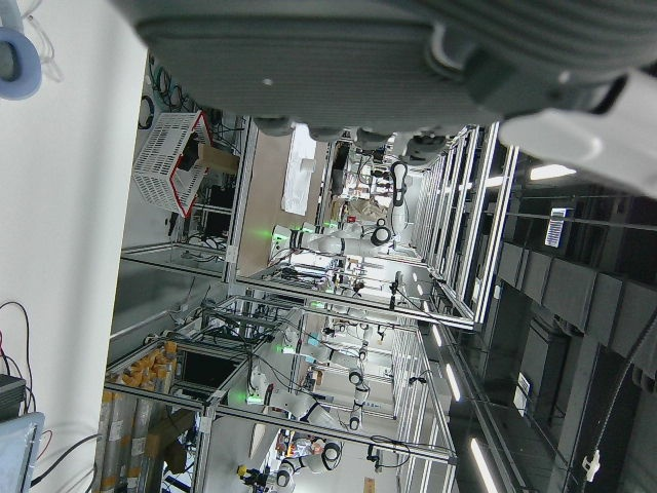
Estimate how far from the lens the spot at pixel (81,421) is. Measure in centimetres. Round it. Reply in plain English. Looking through the camera, the spot at pixel (81,421) is about 104cm away.
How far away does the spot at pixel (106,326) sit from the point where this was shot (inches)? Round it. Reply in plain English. In camera coordinates, the spot at pixel (106,326) has a depth of 42in.
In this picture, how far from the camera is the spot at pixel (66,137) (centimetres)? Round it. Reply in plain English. Looking through the camera, the spot at pixel (66,137) is about 91cm away.
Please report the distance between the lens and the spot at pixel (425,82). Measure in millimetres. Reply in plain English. Looking through the camera, the spot at pixel (425,82) is about 96mm away.
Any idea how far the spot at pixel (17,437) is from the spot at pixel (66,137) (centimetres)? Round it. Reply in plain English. The straight-line distance between the spot at pixel (17,437) and the spot at pixel (66,137) is 55cm.
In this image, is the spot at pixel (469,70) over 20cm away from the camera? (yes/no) No
